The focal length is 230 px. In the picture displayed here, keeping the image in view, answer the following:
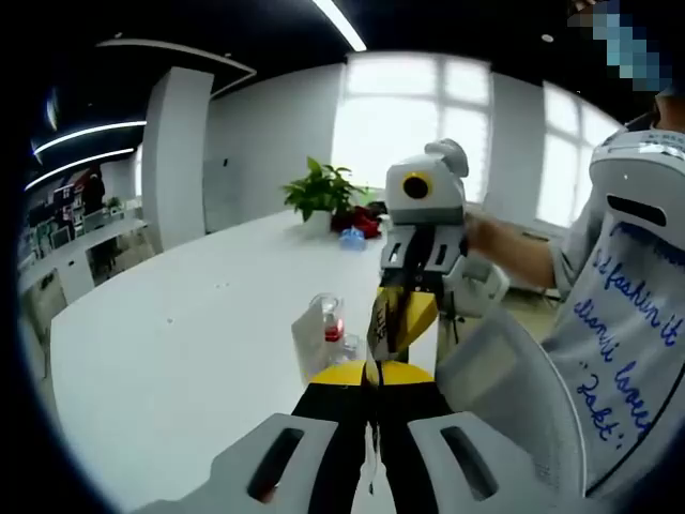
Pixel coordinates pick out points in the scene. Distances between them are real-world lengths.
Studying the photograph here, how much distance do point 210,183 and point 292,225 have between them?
2.38m

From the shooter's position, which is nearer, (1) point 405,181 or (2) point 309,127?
(1) point 405,181

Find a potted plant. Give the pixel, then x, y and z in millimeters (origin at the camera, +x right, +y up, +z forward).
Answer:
(320, 189), at (-207, 357, 1024)

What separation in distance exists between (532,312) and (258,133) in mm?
3761

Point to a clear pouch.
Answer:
(322,326)

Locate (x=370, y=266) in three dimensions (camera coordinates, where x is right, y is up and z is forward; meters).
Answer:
(0.024, -0.006, 0.810)

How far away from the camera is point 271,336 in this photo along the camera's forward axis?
16.64 inches

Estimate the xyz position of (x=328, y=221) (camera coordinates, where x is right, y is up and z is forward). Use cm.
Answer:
(-17.7, 21.1, 109.0)

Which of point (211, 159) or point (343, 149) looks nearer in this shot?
point (343, 149)

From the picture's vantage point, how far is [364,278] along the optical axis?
0.70 metres

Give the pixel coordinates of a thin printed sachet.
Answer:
[380,321]

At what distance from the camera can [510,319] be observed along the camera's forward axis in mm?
285

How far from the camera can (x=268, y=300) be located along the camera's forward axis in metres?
0.54

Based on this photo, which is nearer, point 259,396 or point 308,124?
point 259,396

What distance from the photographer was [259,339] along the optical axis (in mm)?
407

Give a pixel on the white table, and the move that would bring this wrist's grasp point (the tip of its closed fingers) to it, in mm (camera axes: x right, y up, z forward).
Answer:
(193, 353), offset (-335, -126, 203)

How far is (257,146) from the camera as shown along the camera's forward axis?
91.47 inches

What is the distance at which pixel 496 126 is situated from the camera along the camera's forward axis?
1.77 meters

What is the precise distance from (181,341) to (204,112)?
2.76 metres

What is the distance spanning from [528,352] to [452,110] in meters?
2.48

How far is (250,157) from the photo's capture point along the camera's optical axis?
238.1 cm
